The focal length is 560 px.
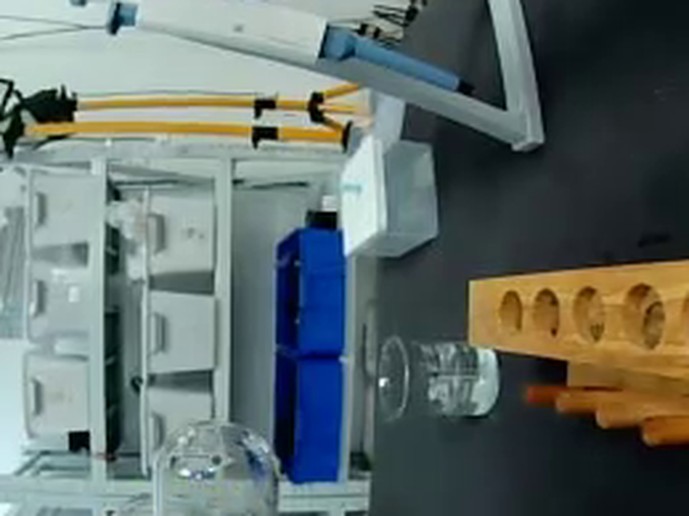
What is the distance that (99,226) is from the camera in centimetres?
170.8

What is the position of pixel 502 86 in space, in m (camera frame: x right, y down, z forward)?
(0.130, -0.142, 0.427)

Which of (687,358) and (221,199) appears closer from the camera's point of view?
(687,358)

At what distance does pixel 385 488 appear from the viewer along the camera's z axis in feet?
2.158

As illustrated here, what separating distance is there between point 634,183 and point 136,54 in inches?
98.65

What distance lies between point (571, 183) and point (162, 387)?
1.621 m

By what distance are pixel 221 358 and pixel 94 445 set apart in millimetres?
528

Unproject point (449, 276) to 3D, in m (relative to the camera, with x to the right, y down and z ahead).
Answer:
(0.100, 0.015, 0.528)

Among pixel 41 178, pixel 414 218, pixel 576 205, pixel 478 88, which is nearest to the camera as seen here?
pixel 576 205

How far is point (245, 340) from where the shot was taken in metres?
2.314

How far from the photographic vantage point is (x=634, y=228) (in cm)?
28.1

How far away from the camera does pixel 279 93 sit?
8.119 feet

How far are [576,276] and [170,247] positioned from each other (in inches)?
64.82

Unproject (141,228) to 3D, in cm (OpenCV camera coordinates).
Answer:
(-60.6, -10.3, 162.5)

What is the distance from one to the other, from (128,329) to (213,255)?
1.960ft

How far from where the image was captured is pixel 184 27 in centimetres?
28.2

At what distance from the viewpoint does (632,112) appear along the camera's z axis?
0.280 metres

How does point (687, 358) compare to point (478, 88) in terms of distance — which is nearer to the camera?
point (687, 358)

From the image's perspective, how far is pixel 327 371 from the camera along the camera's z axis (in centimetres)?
179.4

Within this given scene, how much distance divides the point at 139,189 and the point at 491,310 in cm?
206.5

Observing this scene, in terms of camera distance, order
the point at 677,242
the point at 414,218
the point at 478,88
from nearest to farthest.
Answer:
the point at 677,242
the point at 478,88
the point at 414,218

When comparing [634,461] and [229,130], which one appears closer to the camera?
[634,461]

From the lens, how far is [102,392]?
165.9 cm
